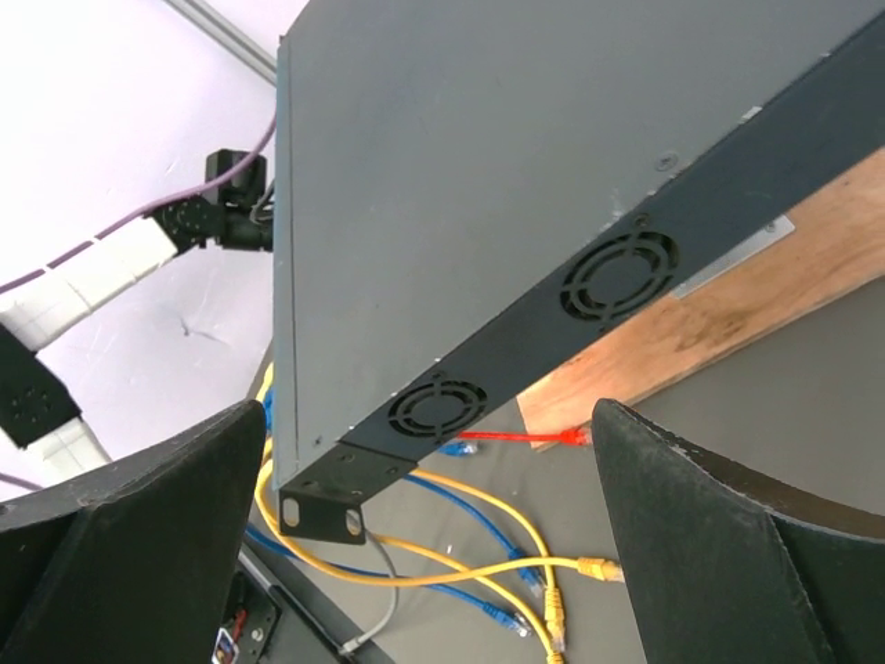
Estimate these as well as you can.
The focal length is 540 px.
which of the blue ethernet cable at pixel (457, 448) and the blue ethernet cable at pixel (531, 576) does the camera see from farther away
The blue ethernet cable at pixel (457, 448).
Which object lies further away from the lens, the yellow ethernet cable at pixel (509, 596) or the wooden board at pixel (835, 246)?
The yellow ethernet cable.
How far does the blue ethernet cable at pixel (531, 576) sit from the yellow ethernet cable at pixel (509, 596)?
0.025 m.
